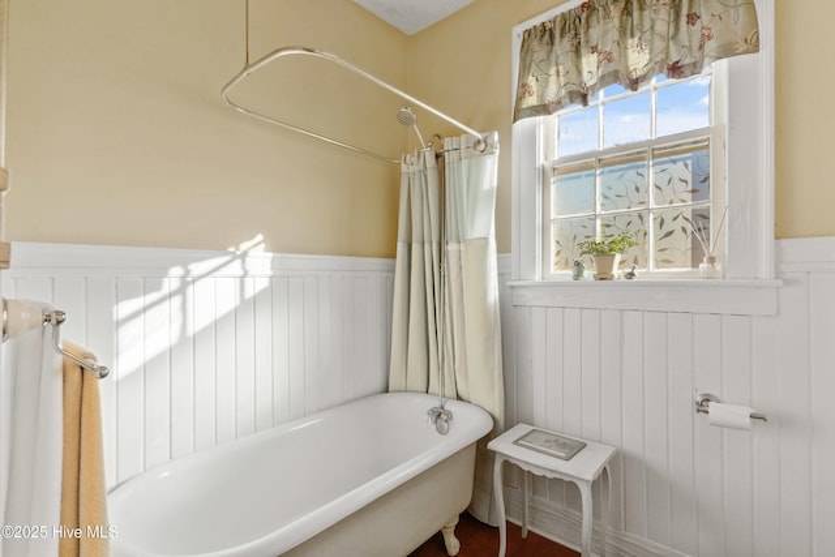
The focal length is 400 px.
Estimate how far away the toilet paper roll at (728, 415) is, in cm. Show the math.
Opposite edges: (707, 412), (751, 419)
Real size ≈ 14.8 cm
Apparent size = √((751 - 707)² + (419 - 412)²) = 45 px
Distance = focal length · real size / apparent size = 400 · 14.8 / 45 = 131.6 cm
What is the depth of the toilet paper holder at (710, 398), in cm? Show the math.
Opposite edges: (695, 409), (767, 418)
Real size ≈ 26.4 cm
Apparent size = √((767 - 695)² + (418 - 409)²) = 73 px
Distance = focal length · real size / apparent size = 400 · 26.4 / 73 = 144.7 cm
